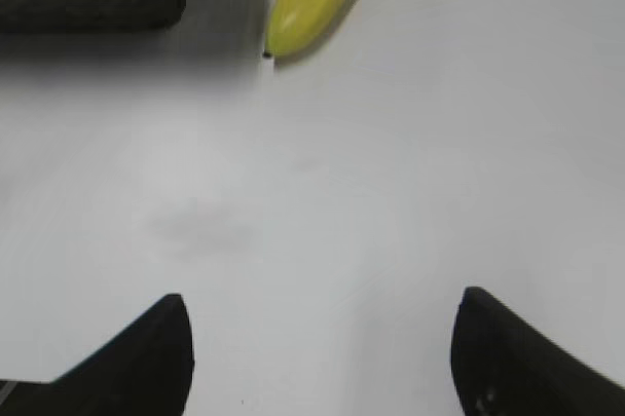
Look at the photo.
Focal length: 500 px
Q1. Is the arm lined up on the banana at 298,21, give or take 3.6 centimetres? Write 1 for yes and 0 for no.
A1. 0

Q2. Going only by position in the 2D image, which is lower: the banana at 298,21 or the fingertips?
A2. The fingertips are lower in the 2D image.

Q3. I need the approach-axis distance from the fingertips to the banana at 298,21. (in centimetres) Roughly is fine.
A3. Close to 23 centimetres.

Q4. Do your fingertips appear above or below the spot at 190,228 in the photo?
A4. In the photo, the fingertips are below the spot at 190,228.

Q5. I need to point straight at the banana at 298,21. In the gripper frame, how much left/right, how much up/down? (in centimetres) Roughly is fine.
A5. Shift 1 centimetre to the left and 6 centimetres up.

